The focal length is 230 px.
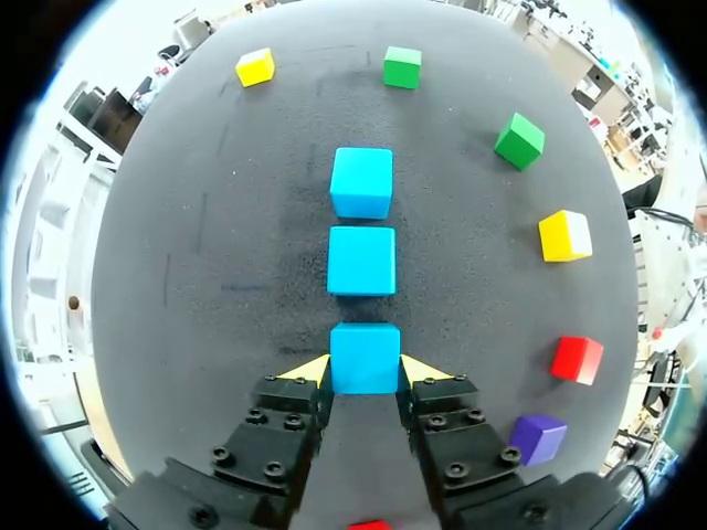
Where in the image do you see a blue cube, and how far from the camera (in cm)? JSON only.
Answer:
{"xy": [365, 358], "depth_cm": 9.3}

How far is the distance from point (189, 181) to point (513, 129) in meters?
0.255

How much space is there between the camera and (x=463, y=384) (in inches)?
2.79

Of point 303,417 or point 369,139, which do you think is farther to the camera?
point 369,139

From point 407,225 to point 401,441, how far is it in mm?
135

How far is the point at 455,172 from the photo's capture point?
14.3 centimetres

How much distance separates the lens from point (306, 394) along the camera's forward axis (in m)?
0.070

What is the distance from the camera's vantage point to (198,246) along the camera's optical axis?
13.4cm

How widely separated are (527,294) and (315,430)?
14.8 cm

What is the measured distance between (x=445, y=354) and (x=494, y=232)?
0.085 m

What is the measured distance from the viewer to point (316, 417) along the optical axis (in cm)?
7.0

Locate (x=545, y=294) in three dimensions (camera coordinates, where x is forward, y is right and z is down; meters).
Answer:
(0.130, 0.130, 0.017)

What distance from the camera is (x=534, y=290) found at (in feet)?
0.427

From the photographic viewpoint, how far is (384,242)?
10.4 cm

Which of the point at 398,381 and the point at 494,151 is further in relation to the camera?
the point at 494,151

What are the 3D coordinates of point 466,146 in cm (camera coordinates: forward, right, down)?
(14.8, 7.8, -9.5)

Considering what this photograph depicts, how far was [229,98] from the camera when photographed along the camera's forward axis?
160mm

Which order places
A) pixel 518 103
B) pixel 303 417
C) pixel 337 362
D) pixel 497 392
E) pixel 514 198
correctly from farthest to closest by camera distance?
1. pixel 518 103
2. pixel 514 198
3. pixel 497 392
4. pixel 337 362
5. pixel 303 417
